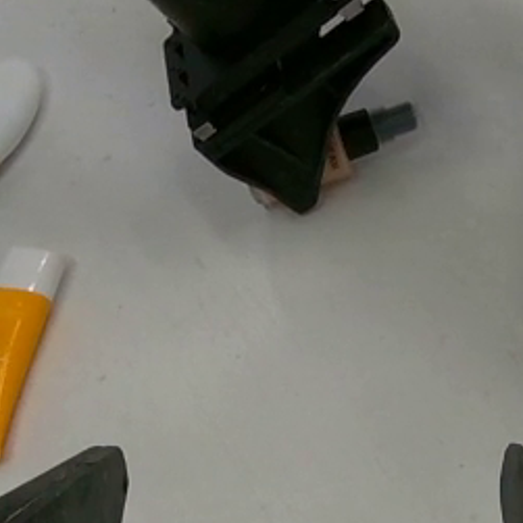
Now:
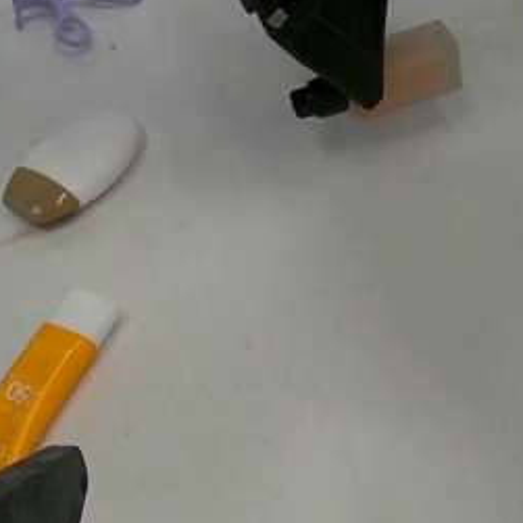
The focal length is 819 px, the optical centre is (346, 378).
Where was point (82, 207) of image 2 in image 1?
[0, 163]
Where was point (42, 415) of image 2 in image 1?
[11, 380]
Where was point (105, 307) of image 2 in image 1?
[48, 259]
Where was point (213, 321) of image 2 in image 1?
[160, 248]
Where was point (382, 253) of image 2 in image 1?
hidden
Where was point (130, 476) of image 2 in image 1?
[113, 419]
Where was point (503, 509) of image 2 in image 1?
[489, 366]
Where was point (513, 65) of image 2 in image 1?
out of view
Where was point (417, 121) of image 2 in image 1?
out of view
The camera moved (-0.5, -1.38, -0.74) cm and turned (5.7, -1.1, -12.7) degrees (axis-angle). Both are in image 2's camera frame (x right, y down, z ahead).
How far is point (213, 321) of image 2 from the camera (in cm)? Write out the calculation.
Same point in image 1: (160, 248)
Lens distortion: small
Corrected for the turn = (160, 248) rotated by (-5.7, 1.1, 12.7) degrees = (202, 295)
Shift in y = 295 - 321 = -26 px
Pixels from centre = 295 - 378 = -83 px
Depth = (focal length * move down - pixels from centre * move ahead) / shift = (819 * (-1.38) - (-83) * (-0.74)) / (-26) = (-1130.22 - 61.42) / (-26) = -1191.64 / (-26) = 45.8 cm
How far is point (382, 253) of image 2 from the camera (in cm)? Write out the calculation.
Same point in image 1: hidden, so can't triangulate
Depth ~ 47.1 cm
